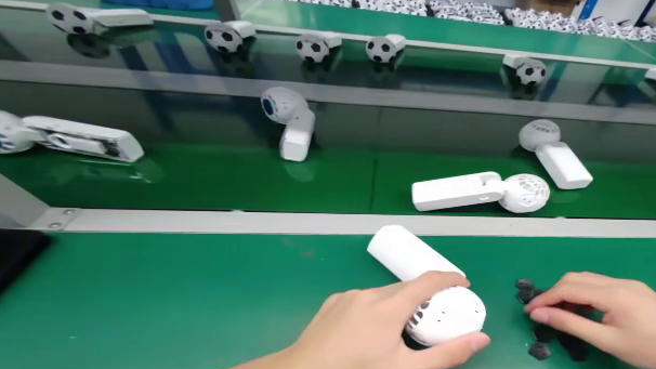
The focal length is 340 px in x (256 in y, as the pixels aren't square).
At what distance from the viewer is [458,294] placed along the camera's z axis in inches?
8.51

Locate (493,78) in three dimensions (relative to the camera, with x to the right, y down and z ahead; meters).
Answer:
(0.404, -0.350, 0.851)

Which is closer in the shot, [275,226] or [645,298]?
[645,298]

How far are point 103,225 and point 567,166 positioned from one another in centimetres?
54.3

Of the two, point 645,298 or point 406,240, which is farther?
point 406,240

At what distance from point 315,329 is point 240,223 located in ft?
0.63

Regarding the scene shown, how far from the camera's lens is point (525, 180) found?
364 mm

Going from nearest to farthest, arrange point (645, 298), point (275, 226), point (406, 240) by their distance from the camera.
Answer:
1. point (645, 298)
2. point (406, 240)
3. point (275, 226)

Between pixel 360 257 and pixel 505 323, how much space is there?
17.1 centimetres

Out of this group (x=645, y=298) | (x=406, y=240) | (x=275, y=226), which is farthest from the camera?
(x=275, y=226)

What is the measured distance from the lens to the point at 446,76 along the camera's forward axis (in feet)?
2.85

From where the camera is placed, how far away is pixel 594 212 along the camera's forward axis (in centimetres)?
38.2

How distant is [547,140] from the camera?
471 millimetres

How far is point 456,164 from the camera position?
53.9cm

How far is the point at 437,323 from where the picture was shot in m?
0.20

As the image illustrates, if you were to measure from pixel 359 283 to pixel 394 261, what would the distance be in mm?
54

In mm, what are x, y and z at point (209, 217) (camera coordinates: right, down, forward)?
(-120, 51, 419)

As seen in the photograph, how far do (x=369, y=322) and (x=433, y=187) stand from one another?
9.65 inches

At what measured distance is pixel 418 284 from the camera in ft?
0.72

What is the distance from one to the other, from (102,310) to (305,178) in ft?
1.01

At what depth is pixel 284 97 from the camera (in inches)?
22.87

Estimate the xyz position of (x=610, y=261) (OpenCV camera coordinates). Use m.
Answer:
(0.313, 0.106, 0.297)
